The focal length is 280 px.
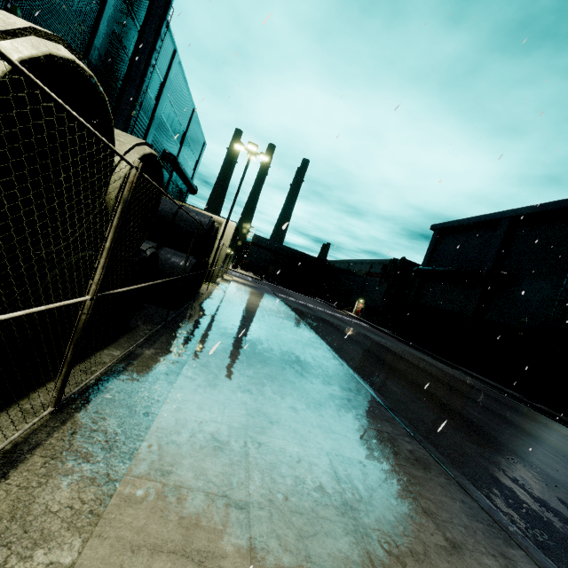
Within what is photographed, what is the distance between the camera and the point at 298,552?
256 centimetres

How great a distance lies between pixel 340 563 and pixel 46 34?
514cm

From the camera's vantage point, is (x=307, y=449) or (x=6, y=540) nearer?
(x=6, y=540)

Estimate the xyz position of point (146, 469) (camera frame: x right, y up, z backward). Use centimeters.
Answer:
(-138, -187, -286)

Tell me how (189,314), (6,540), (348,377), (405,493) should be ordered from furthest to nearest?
(189,314) → (348,377) → (405,493) → (6,540)

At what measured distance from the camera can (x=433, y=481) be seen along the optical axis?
15.1ft

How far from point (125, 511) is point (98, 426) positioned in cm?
140

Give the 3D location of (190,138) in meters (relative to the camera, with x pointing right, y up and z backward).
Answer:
(-10.11, 15.67, -30.67)

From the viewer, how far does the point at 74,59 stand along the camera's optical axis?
96.1 inches

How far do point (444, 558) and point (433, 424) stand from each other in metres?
5.83

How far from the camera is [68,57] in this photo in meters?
2.38

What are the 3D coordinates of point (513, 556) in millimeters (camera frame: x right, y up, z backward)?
(2840, -3378, -3516)

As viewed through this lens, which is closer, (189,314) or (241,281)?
(189,314)

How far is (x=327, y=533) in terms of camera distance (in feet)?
9.42

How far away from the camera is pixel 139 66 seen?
14773 millimetres

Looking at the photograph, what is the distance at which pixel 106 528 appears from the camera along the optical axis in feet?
7.20

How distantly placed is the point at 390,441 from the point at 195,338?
5366mm

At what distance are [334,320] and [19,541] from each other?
2805 cm

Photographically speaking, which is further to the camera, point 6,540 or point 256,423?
point 256,423

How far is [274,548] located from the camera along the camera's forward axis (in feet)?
8.26

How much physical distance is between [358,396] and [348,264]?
58.8 meters

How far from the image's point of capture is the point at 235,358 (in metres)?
6.98

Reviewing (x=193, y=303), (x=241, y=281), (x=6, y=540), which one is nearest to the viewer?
(x=6, y=540)
